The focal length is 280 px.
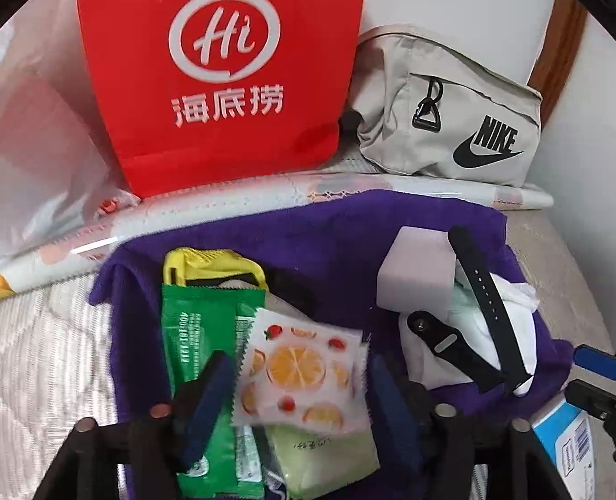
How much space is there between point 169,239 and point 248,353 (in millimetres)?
109

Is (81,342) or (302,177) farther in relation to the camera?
(302,177)

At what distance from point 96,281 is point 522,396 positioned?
341mm

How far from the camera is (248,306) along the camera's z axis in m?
0.139

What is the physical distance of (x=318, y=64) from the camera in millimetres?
202

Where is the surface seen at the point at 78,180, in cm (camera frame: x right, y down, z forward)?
(-20.9, -7.3, 18.4)

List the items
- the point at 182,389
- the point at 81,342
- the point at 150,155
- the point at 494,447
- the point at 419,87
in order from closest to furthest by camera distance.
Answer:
the point at 494,447, the point at 182,389, the point at 81,342, the point at 150,155, the point at 419,87

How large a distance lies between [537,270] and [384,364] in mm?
328

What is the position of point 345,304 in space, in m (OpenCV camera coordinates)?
(0.028, 0.041, 0.202)

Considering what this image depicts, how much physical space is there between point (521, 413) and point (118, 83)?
1.295 feet

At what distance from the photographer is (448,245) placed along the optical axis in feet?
0.607

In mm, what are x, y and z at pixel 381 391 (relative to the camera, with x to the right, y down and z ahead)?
(29, 54, 94)

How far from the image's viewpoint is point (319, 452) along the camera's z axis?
11.3 cm

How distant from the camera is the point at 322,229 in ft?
0.718

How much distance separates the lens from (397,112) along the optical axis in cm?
26.3

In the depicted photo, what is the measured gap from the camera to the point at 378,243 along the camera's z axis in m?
0.235

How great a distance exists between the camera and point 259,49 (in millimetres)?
176

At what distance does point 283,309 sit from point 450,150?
0.263m

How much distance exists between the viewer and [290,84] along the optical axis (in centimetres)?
21.1

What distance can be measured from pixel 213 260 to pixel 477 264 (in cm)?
18.8

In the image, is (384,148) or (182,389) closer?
(182,389)

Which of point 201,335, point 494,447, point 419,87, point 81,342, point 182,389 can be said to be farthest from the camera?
point 419,87

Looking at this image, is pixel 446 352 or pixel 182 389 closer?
pixel 182 389
